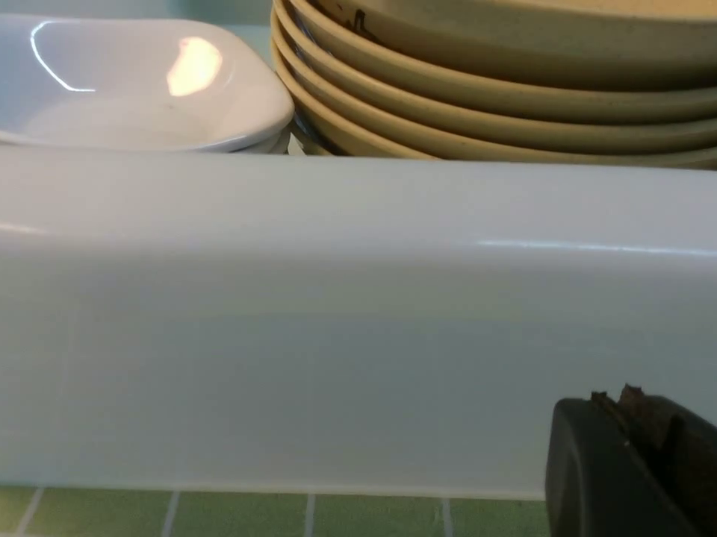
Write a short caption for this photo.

Tan and white dishes sit behind a glossy white wall above a green surface with pale lines.

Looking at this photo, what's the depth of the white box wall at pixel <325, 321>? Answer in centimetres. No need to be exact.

16

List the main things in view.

Stacked tan dishes, white dish, glossy white wall, green surface with pale lines, dark gripper tip

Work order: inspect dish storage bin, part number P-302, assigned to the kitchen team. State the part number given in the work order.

The part number in the work order is P-302.

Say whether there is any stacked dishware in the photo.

Yes, there is.

